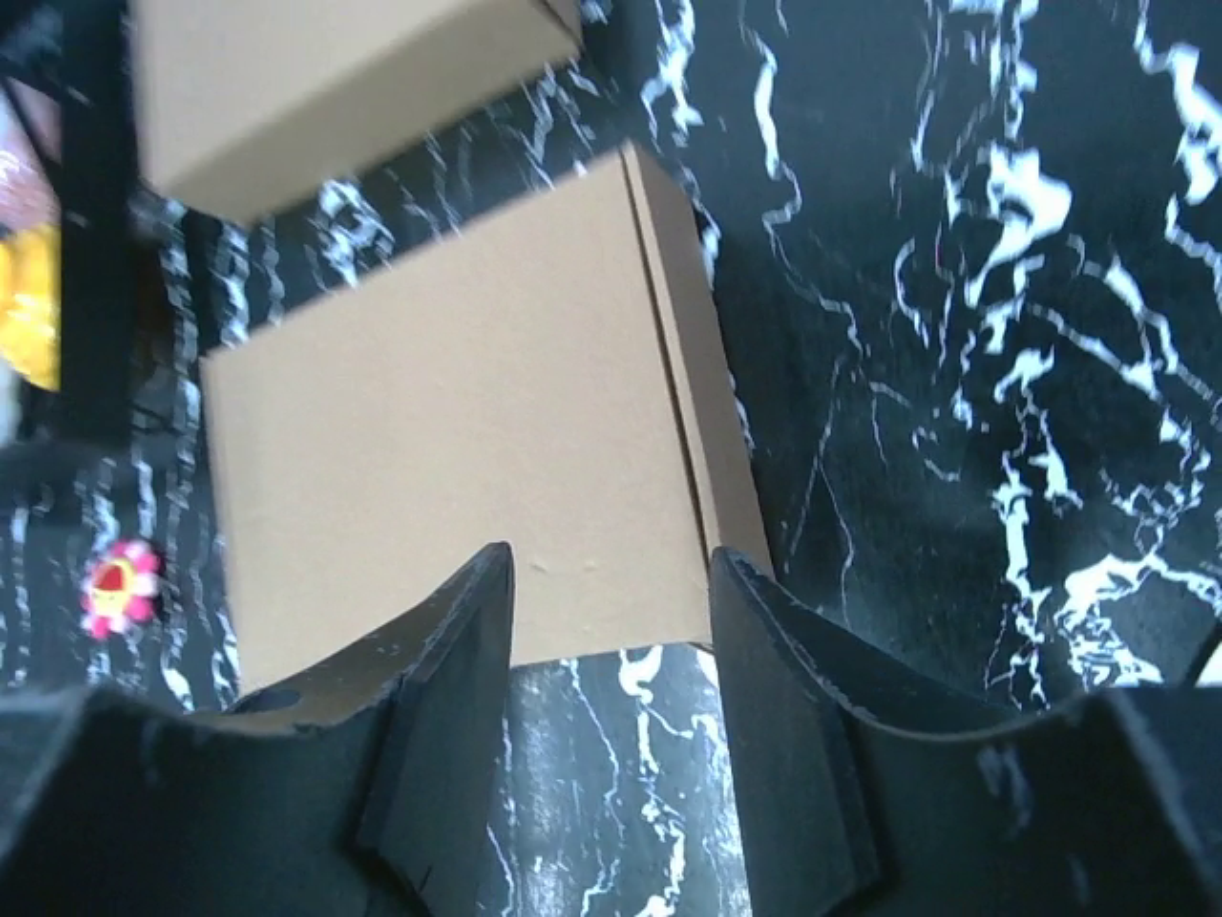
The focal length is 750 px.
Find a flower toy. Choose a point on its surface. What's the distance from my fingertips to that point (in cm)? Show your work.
Where the fingertips would meet: at (609, 564), depth ≈ 14.9 cm
Flower toy: at (121, 591), depth ≈ 49.4 cm
Forward = object depth − fingertip depth = 49.4 − 14.9 = 34.5 cm
Right of the fingertips ≈ -33.0 cm
Down from the fingertips ≈ 6.4 cm
Straight-line distance = √(forward² + right² + down²) = √(34.5² + (-33.0)² + 6.4²) = 48.2 cm
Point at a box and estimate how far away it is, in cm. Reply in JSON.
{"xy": [520, 383], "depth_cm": 29.7}
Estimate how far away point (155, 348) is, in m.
0.523
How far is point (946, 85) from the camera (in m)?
0.285
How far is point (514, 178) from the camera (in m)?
0.381
